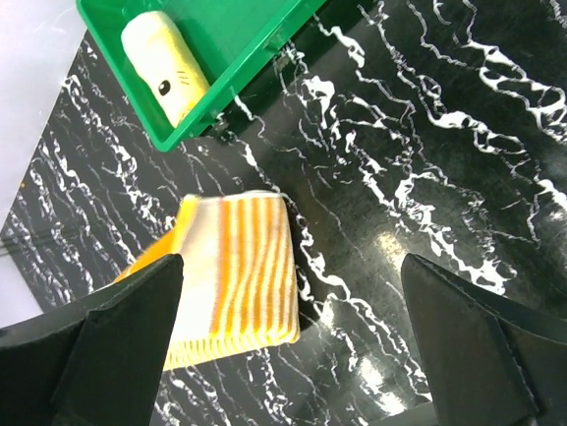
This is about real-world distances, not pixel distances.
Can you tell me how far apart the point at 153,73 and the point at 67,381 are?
0.445m

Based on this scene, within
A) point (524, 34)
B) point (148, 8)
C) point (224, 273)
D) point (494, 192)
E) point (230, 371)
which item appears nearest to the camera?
point (524, 34)

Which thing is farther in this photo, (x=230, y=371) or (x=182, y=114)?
(x=230, y=371)

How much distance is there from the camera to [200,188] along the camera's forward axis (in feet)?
1.784

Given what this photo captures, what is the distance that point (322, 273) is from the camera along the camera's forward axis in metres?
0.466

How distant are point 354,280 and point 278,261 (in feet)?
0.300

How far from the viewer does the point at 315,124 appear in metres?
0.428

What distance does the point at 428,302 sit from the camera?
4.67 inches

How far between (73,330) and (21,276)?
3.408ft

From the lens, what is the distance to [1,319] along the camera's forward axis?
88.2 centimetres

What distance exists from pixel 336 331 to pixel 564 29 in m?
0.376

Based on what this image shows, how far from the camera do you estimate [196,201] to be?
44.9cm

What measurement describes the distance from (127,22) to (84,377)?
1.842 feet

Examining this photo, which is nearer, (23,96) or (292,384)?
(292,384)

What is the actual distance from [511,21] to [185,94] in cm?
33.3

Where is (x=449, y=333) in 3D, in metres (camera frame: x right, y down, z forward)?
(0.045, 0.033, 0.103)

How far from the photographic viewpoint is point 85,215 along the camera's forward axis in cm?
71.6

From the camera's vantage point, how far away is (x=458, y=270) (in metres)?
0.378

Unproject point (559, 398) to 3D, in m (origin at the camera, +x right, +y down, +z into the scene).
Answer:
(0.045, 0.030, 0.060)

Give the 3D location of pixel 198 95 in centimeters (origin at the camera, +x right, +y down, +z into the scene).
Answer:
(-9.8, -13.6, 45.1)

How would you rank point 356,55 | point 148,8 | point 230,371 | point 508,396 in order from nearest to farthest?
point 508,396, point 356,55, point 148,8, point 230,371

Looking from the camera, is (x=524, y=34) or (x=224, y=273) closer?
(x=524, y=34)

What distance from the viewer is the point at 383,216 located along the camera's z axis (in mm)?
408
